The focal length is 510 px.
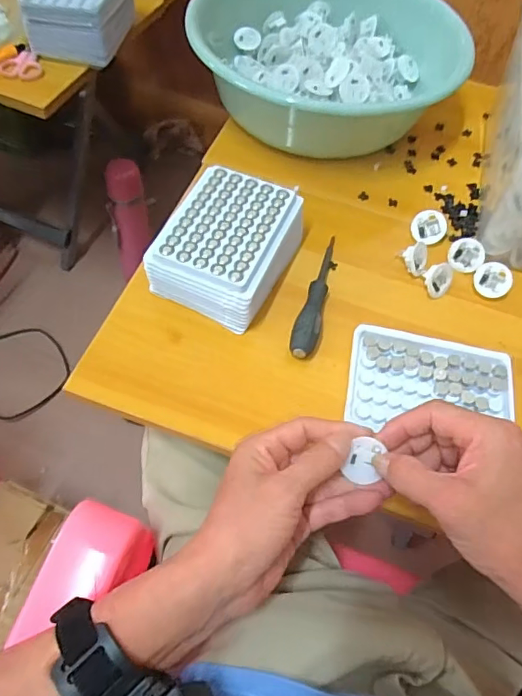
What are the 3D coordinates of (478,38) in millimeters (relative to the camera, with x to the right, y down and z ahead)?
(342, -485, 805)

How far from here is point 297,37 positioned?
0.579 meters

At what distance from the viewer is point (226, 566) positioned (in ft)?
0.958

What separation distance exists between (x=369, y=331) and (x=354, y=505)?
150 mm

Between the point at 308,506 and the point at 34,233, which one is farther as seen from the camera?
the point at 34,233

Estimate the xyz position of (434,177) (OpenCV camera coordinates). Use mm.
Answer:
(187, -183, 551)

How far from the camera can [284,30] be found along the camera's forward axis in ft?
1.925

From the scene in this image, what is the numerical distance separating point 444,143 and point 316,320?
29.8 centimetres

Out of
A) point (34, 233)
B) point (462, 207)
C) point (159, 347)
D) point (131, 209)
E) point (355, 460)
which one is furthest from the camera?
point (34, 233)

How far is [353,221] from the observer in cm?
51.3

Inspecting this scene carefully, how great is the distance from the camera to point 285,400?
0.415 meters

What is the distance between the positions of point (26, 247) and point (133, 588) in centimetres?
89.8

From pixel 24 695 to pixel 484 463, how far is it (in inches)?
10.77

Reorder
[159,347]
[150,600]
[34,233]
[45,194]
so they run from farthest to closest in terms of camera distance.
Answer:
[45,194], [34,233], [159,347], [150,600]

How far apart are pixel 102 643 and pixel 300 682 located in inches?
5.17

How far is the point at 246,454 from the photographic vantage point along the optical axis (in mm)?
336

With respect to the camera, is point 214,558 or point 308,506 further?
point 308,506

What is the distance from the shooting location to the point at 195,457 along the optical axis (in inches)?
16.42

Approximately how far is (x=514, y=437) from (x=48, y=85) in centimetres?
59.5

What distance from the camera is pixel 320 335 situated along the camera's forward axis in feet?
1.467

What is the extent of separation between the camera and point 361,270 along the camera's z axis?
48.6cm

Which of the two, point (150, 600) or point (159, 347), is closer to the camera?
point (150, 600)

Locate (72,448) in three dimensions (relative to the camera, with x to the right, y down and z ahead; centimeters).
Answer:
(-32.7, 17.4, 87.9)
